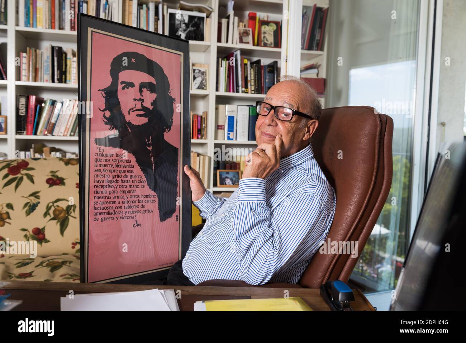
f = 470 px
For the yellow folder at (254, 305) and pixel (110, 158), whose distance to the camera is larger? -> Farther: pixel (110, 158)
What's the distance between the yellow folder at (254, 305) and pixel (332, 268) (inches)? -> Close to 20.1 in.
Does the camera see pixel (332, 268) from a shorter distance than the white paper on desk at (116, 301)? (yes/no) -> No.
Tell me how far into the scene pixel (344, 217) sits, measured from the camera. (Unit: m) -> I'd estimate 1.623 m.
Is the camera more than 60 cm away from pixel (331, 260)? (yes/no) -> Yes.
